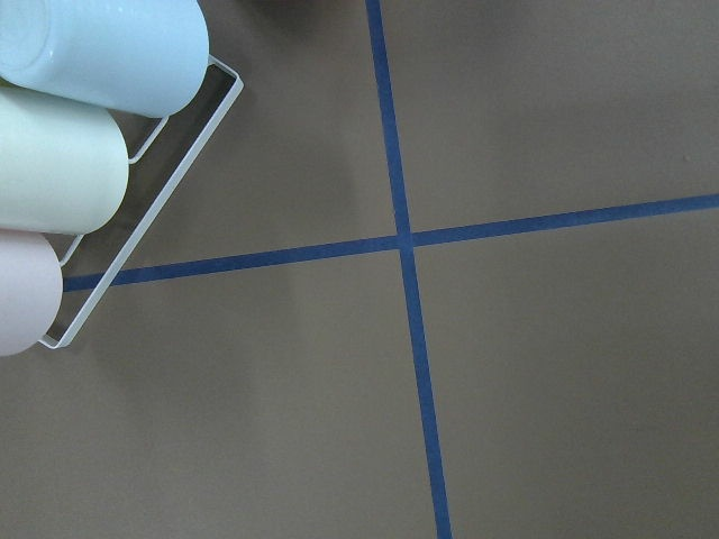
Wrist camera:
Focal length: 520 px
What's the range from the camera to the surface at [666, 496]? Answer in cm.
36

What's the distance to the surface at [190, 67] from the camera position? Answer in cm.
26

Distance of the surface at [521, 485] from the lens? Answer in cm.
36

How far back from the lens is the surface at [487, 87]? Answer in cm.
36

